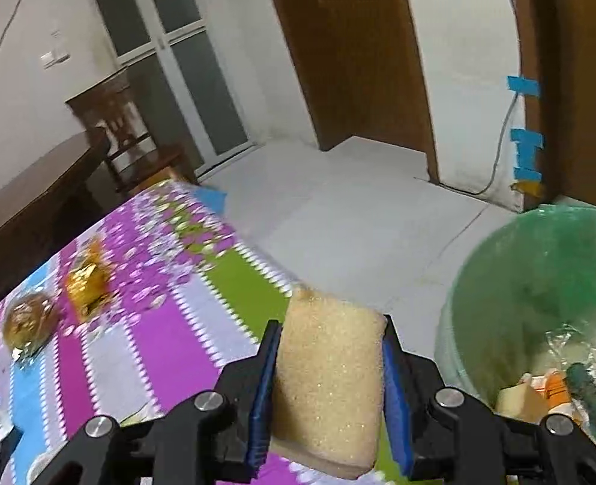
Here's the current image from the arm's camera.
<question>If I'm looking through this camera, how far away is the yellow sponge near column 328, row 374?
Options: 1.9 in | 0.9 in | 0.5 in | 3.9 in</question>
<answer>3.9 in</answer>
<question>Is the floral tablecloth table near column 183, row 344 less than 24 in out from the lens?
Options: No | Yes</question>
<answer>Yes</answer>
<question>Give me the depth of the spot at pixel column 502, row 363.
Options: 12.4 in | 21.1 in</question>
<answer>12.4 in</answer>
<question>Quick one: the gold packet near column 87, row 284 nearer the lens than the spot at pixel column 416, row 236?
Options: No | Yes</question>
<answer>Yes</answer>
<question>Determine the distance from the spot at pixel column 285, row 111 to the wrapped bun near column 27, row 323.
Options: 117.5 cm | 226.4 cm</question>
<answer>226.4 cm</answer>
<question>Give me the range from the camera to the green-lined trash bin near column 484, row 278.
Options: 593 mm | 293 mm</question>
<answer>293 mm</answer>
